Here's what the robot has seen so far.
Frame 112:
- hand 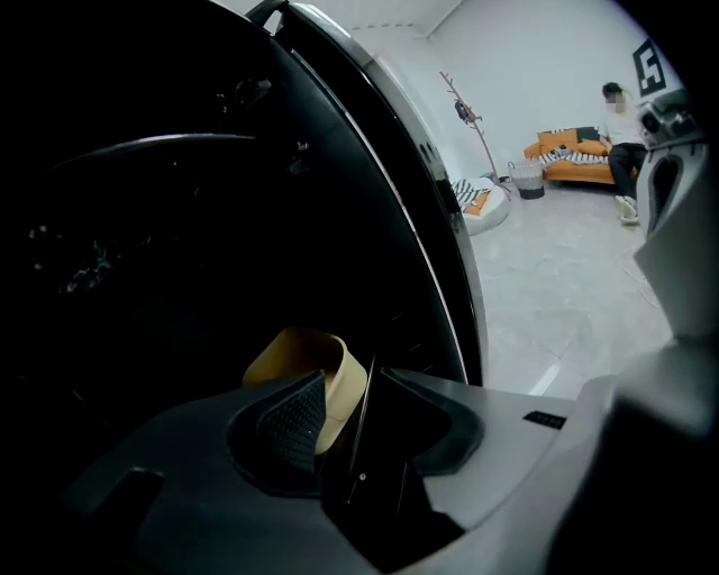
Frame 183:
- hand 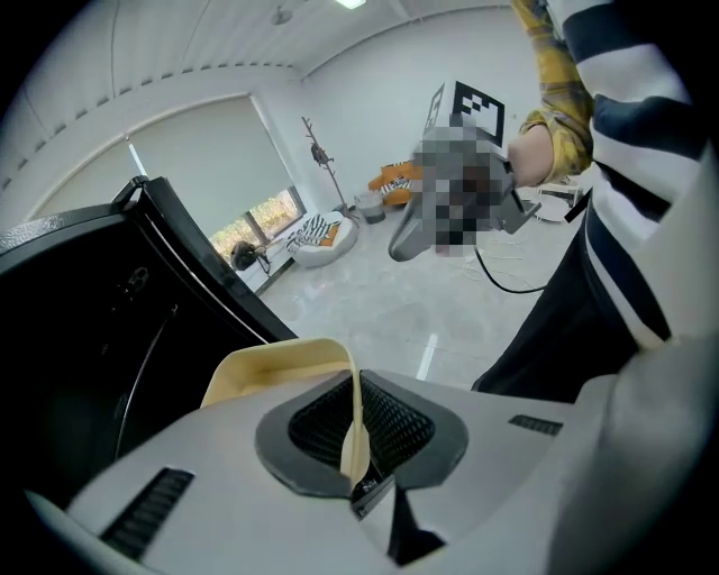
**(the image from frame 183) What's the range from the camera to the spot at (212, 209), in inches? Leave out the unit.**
60.0

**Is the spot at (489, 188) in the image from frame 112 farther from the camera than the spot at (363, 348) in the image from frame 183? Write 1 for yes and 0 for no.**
1

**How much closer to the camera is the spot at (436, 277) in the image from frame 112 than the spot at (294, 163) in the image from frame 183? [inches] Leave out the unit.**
79.1

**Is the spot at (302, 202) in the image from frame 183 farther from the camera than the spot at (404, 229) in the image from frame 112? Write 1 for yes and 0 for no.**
1

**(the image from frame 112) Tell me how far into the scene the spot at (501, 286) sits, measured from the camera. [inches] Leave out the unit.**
34.7

